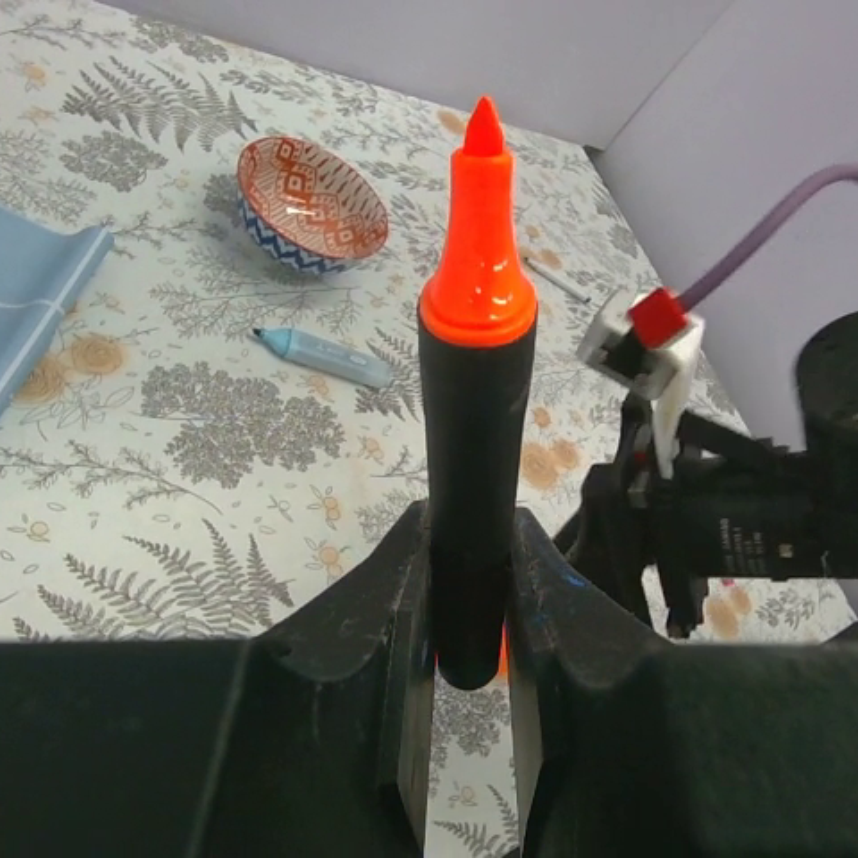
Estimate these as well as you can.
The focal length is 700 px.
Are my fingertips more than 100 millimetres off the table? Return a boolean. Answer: true
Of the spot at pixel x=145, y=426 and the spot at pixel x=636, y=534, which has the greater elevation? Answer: It's the spot at pixel x=636, y=534.
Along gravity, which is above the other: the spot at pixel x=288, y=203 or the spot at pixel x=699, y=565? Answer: The spot at pixel x=699, y=565 is higher.
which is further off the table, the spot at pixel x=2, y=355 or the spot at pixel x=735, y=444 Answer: The spot at pixel x=735, y=444 is higher.
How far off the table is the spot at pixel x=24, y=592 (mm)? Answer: It's 0 millimetres up.
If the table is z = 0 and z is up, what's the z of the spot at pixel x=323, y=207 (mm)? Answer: Its height is 23 millimetres.
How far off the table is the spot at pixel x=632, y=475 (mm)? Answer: Its height is 204 millimetres.
